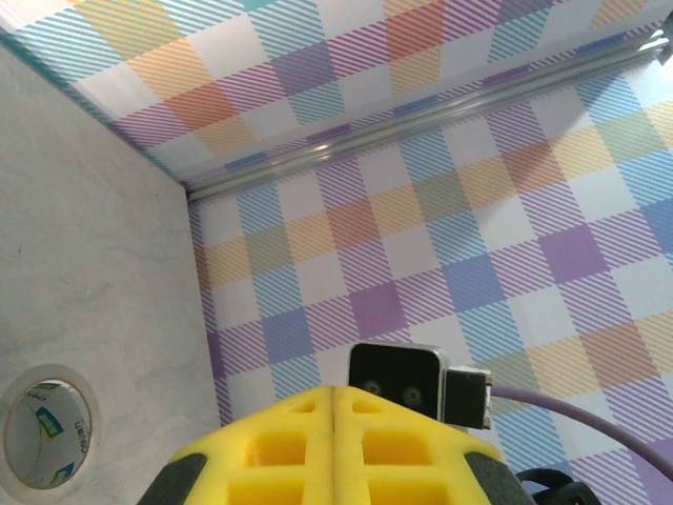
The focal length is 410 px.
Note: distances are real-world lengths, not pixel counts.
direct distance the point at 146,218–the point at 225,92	0.232 metres
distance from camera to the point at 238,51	0.577 metres
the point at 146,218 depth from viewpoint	0.634 metres
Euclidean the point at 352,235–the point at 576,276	0.400 metres
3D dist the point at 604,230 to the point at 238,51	0.670 metres
